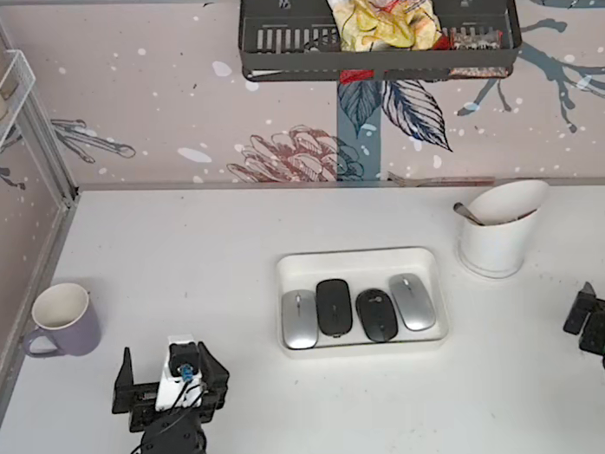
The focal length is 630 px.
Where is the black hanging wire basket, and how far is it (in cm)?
(287, 35), 95.0 cm
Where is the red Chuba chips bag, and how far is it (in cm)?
(381, 0), 86.7 cm
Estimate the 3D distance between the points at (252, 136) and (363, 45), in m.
0.386
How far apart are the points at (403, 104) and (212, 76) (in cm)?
34.8
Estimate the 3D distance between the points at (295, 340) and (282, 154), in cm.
39.6
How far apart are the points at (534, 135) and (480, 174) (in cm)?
12.5
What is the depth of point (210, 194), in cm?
123.8
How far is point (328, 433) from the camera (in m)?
0.903
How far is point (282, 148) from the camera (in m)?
1.225
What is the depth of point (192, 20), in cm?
102.2
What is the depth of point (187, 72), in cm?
108.6
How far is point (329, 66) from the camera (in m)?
0.923
